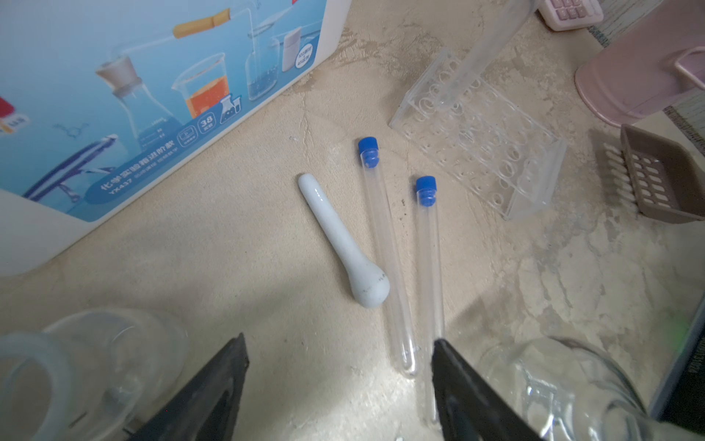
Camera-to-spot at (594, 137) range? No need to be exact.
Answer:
281 millimetres.
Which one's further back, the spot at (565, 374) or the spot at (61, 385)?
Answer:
The spot at (565, 374).
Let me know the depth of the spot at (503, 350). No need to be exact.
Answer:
181 millimetres.
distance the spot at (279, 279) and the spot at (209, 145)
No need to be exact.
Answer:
105 millimetres.
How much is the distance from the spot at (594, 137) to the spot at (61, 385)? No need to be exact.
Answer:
444 millimetres.
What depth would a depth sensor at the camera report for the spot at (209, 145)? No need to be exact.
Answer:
181 millimetres.
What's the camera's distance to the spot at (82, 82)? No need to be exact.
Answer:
86 millimetres.
